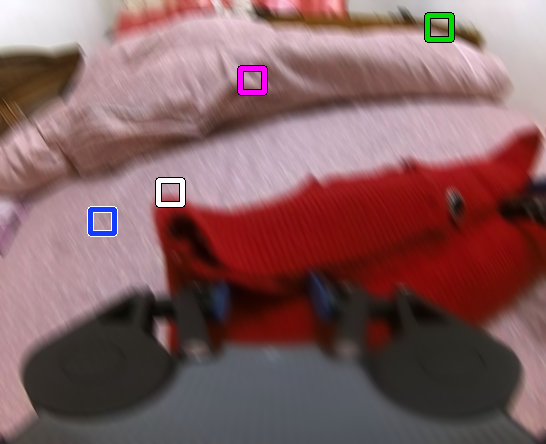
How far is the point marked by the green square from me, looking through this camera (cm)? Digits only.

128.5

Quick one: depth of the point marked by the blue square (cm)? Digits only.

31.8

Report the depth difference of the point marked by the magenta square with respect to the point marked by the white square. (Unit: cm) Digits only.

8.4

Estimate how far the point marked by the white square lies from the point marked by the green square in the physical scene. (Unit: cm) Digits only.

227.5

